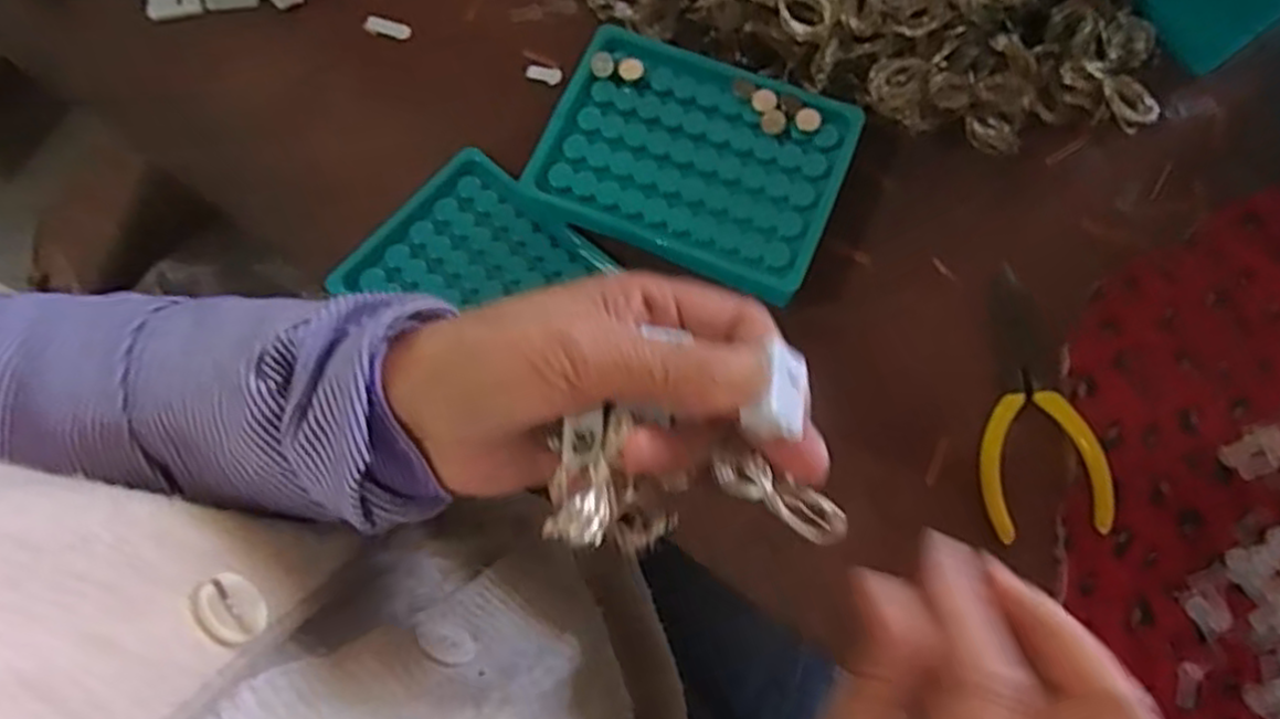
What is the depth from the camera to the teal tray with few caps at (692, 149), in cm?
36.0
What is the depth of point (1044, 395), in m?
0.343
